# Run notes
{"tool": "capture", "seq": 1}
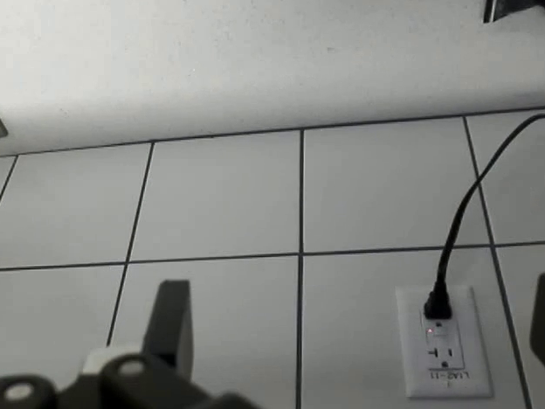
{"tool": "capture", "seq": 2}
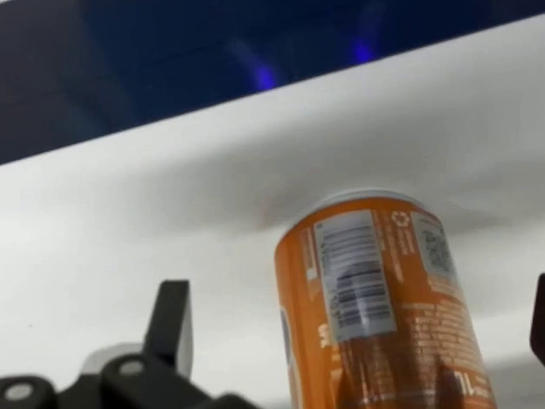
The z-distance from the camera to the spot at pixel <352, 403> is 0.166 m.
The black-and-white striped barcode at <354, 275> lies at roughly 0.183 m from the camera.
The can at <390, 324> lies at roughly 0.174 m from the camera.
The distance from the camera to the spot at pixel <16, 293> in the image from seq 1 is 0.726 m.
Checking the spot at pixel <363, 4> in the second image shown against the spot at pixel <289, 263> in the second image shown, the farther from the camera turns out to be the spot at pixel <289, 263> in the second image shown.
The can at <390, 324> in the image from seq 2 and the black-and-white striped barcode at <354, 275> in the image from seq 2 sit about 0.018 m from each other.
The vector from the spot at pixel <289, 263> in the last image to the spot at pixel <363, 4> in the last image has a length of 0.080 m.
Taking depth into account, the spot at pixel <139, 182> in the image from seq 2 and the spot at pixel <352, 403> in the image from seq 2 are 0.084 m apart.
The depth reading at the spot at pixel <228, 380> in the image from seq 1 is 0.617 m.
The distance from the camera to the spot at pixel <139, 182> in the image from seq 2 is 0.181 m.
